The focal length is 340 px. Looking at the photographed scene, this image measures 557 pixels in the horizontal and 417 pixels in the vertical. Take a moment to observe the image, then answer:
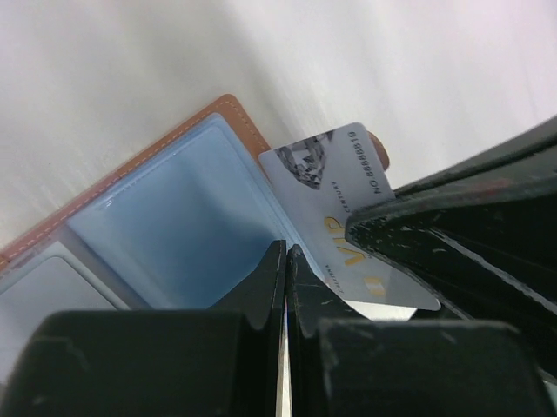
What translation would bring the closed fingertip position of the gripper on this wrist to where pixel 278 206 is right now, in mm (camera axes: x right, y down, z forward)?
(-3, -20, 4)

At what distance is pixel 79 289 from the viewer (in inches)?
4.36

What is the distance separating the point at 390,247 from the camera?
0.402 ft

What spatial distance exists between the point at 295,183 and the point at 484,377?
0.385 ft

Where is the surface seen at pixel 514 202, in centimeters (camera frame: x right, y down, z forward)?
(6.0, -0.2, 8.7)

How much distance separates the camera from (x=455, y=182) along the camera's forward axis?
0.334 ft

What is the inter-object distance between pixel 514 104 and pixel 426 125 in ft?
0.439

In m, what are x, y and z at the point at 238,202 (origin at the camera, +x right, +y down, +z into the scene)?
(-0.019, -0.003, 0.142)

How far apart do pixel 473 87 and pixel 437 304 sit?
0.196m

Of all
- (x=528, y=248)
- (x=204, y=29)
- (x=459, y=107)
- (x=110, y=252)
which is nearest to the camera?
(x=528, y=248)

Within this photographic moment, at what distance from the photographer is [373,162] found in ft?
0.382

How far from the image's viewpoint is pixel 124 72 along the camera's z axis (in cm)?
12.3

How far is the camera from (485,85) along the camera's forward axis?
10.41 inches

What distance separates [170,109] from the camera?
0.433 ft

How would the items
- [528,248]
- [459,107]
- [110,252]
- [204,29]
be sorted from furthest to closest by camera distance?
[459,107], [204,29], [110,252], [528,248]

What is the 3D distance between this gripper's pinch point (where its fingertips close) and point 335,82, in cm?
9.4

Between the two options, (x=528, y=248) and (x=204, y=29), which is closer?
(x=528, y=248)

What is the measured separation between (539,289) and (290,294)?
6.9cm

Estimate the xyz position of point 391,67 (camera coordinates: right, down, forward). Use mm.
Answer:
(65, -85, 202)

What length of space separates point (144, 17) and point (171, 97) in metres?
0.030

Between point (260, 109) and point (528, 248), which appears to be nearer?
point (528, 248)

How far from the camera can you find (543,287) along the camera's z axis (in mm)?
92

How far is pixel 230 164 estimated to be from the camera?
140 millimetres

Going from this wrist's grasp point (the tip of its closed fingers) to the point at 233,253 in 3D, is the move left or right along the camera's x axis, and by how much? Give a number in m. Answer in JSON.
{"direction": "left", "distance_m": 0.021}

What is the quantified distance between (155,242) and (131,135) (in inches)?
1.59

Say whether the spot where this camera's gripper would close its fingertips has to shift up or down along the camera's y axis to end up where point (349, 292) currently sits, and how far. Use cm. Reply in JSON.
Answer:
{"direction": "down", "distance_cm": 2.1}
